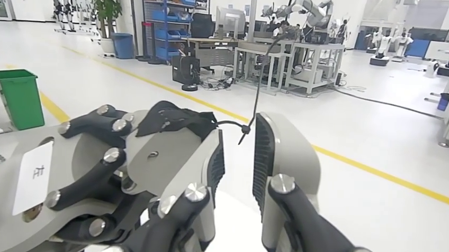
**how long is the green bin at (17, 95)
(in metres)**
I make the green bin at (17, 95) about 0.510 m.

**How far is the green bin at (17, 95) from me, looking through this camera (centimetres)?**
I'd estimate 190.8 cm.

